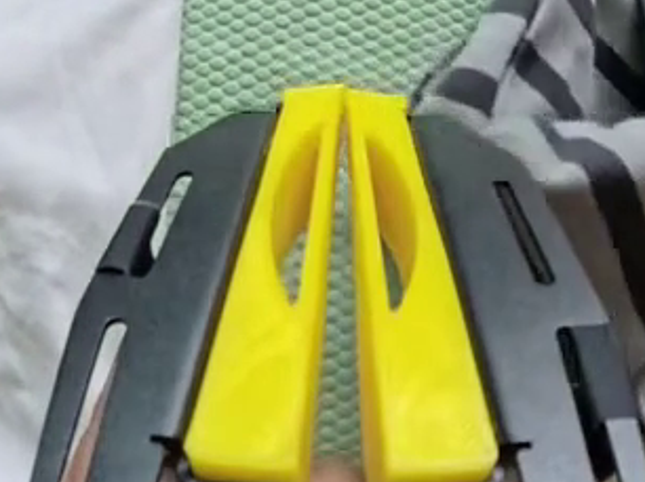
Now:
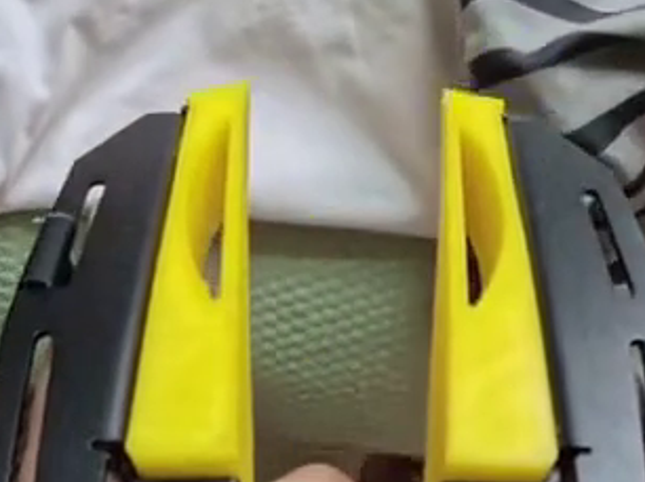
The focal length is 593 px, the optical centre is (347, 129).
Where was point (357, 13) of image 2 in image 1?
[16, 347]
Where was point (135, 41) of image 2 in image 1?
out of view
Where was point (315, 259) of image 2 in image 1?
out of view
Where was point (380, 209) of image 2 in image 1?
out of view
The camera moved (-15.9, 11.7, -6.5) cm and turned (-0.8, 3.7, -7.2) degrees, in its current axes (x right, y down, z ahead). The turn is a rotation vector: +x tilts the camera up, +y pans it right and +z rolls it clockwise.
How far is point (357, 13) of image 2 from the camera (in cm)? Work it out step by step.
In image 1: (16, 347)
Lens distortion: too large to triangulate
Depth by eye ≈ 26.3 cm
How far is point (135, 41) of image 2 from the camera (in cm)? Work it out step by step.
In image 1: out of view, so can't triangulate
Depth by eye ≈ 25.6 cm
